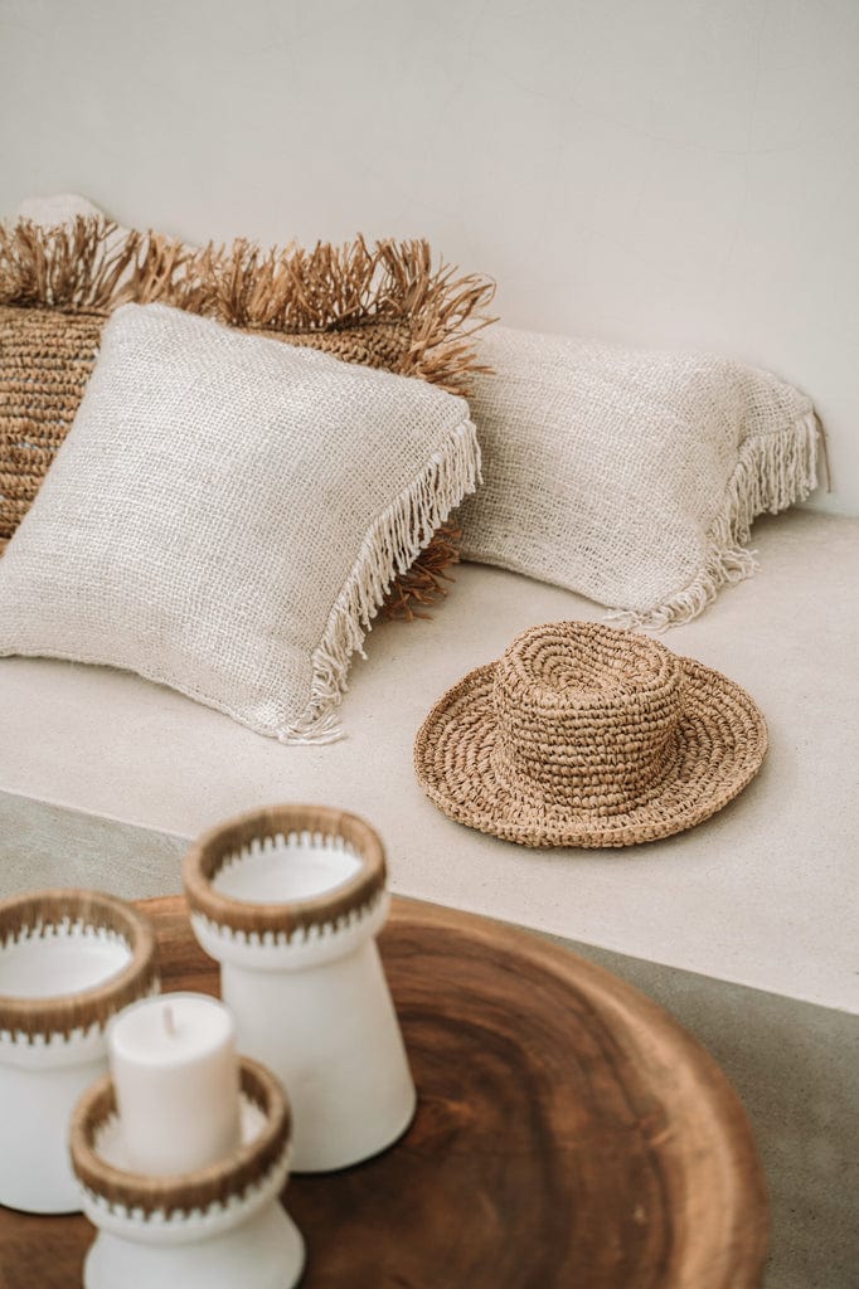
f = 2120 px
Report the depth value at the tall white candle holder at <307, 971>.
about 135.0cm
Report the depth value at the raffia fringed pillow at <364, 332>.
about 247.4cm
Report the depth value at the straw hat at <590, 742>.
about 192.9cm
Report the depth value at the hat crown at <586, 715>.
about 192.1cm
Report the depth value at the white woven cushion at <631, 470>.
about 239.2cm
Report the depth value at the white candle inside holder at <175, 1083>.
about 125.9cm
